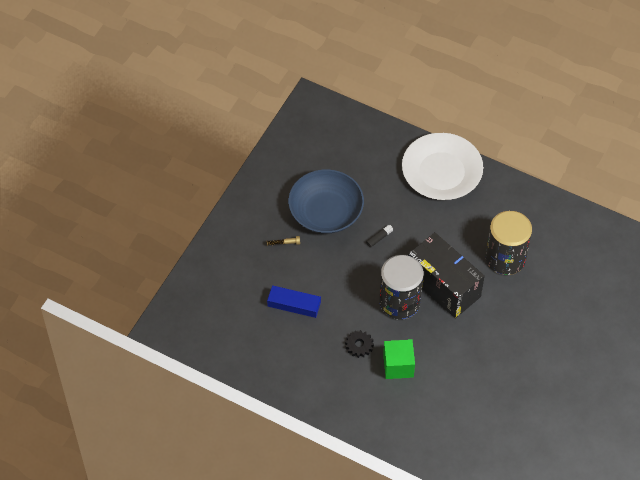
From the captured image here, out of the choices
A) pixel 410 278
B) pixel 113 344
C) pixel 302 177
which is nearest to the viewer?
pixel 113 344

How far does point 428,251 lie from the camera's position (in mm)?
3048

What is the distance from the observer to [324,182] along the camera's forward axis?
10.503ft

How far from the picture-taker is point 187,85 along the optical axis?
4.469 metres

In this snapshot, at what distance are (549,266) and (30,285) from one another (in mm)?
1523

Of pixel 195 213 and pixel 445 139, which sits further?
pixel 195 213

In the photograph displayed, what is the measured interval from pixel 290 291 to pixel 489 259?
367mm

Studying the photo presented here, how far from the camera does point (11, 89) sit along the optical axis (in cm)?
446.1

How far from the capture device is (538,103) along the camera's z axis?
4.442 metres

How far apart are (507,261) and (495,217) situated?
0.276 ft

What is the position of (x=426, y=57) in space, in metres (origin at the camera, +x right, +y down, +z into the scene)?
(0.282, -0.483, 4.520)

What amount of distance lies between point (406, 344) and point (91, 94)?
174.4 centimetres

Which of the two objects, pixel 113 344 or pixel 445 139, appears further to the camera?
pixel 445 139

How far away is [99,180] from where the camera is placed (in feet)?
14.143

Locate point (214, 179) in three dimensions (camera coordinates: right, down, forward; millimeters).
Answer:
(-267, -153, 4314)

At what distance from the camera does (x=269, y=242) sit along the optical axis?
3133 mm

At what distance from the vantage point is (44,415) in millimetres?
3965
